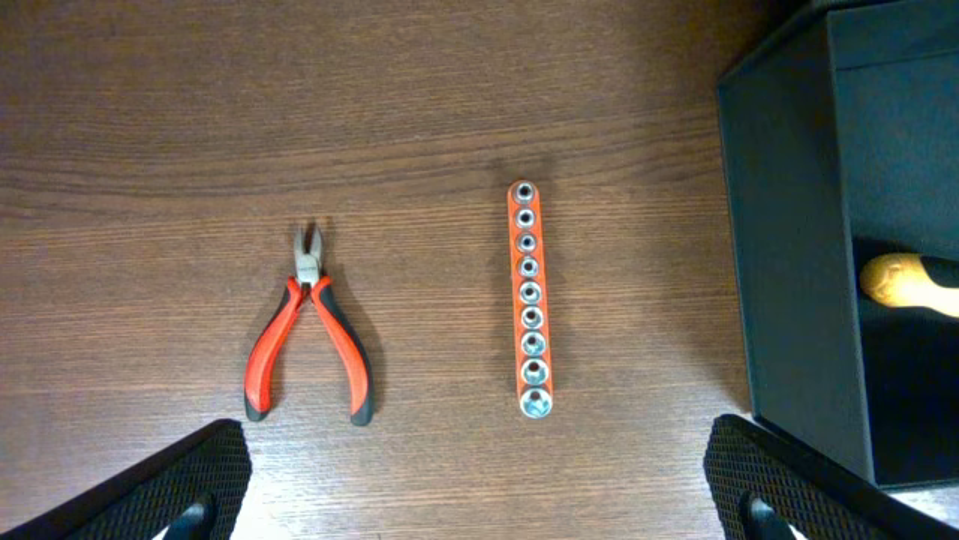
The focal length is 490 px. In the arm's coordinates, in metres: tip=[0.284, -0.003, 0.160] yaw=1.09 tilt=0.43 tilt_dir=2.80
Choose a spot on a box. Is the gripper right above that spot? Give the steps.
Box: at (860, 216)
Where the gripper would land: (500, 325)
Gap right in the picture ≈ 0.187 m
Gap up in the picture ≈ 0.059 m
Picture right, in the arm's axes = (cos(yaw), sin(yaw)) = (cos(1.09), sin(1.09)) = (0.462, 0.887)
Picture up, in the arm's axes = (-sin(yaw), cos(yaw)) = (-0.887, 0.462)
Move = gap right · picture right + gap up · picture up = 0.187 · (0.462, 0.887) + 0.059 · (-0.887, 0.462) = (0.034, 0.193) m
New position = tip + move = (0.284, -0.003) + (0.034, 0.193) = (0.318, 0.190) m
Distance to move = √(0.034² + 0.193²) = 0.196 m
Lined up (within 0.02 m)? 0.196 ≥ 0.02, so no
